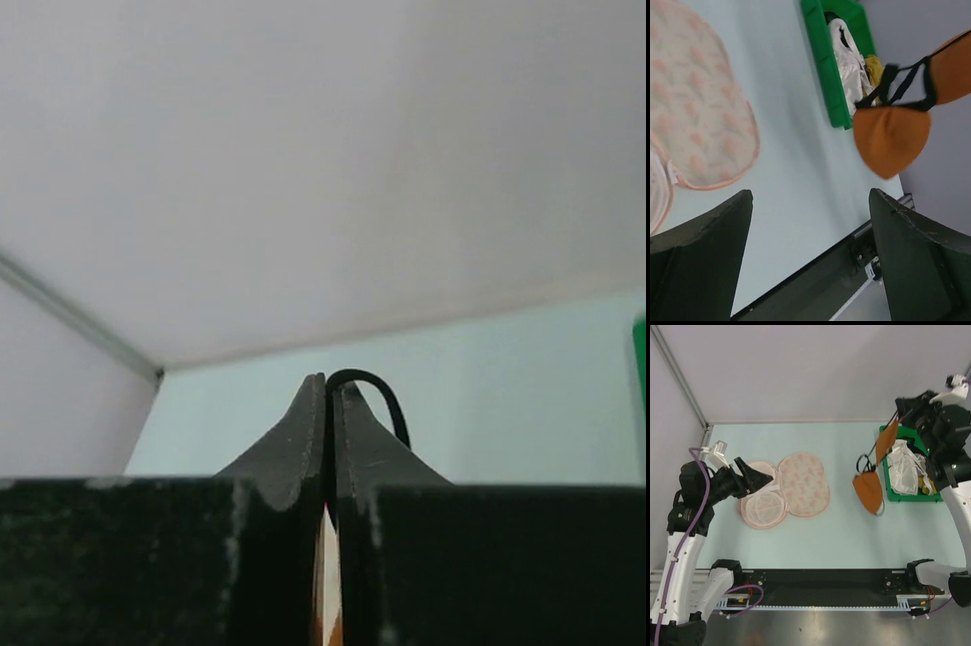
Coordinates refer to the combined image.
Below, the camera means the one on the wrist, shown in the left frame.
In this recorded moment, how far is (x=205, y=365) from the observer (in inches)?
38.43

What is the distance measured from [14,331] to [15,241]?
0.16 meters

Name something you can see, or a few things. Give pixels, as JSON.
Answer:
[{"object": "black strap", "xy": [394, 402]}]

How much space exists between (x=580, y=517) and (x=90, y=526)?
0.03 m

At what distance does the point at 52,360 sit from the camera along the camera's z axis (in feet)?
3.00

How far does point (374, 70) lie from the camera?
475 mm

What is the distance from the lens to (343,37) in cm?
45.6

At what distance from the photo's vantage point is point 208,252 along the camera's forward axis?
2.350 feet

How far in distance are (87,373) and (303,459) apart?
0.99 metres

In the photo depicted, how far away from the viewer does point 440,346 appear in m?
0.73

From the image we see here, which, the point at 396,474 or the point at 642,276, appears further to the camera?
the point at 642,276

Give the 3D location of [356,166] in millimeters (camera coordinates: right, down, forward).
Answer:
(34, -169, 559)

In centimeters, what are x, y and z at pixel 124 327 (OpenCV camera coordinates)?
(-35.1, 0.6, 92.6)

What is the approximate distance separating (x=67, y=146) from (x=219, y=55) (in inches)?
9.54

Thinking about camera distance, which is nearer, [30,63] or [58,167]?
[30,63]

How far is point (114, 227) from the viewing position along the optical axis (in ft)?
2.35

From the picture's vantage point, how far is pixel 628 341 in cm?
59.5

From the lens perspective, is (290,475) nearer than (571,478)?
Yes
